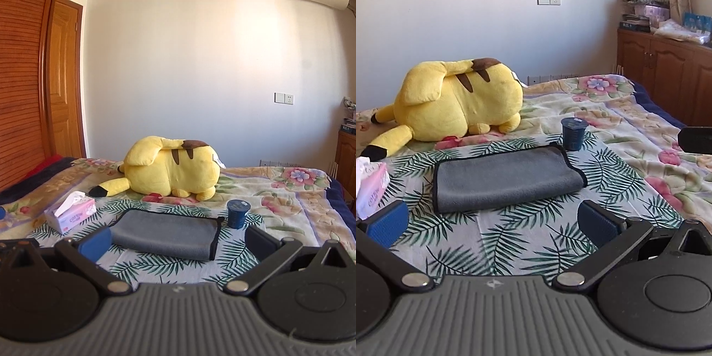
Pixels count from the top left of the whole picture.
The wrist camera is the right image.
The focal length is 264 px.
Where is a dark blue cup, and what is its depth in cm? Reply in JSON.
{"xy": [573, 134], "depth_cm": 60.3}
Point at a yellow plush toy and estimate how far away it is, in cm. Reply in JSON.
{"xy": [457, 105], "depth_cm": 72.9}
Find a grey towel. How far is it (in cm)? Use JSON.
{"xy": [507, 180], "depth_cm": 51.4}
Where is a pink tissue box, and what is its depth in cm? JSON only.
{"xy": [366, 187], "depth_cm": 44.0}
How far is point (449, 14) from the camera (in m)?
1.511
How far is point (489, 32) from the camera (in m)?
1.619
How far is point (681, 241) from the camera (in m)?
0.070
